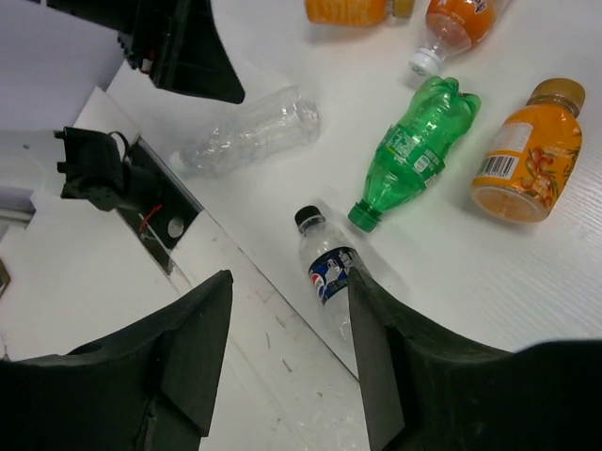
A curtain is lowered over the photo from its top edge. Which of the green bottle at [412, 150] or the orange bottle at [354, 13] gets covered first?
The orange bottle.
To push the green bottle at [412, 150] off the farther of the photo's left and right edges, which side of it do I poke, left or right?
Right.
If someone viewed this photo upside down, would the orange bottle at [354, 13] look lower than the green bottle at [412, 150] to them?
Yes.
